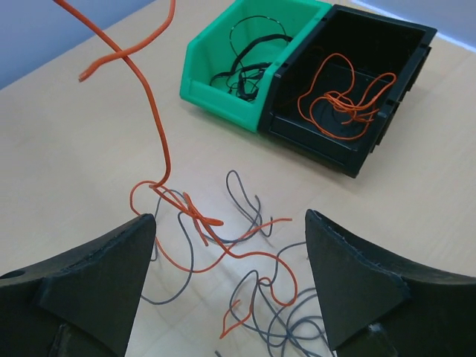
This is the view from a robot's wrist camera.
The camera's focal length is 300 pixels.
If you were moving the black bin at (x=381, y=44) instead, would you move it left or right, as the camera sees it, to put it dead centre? left
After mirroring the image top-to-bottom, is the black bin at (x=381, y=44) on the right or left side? right
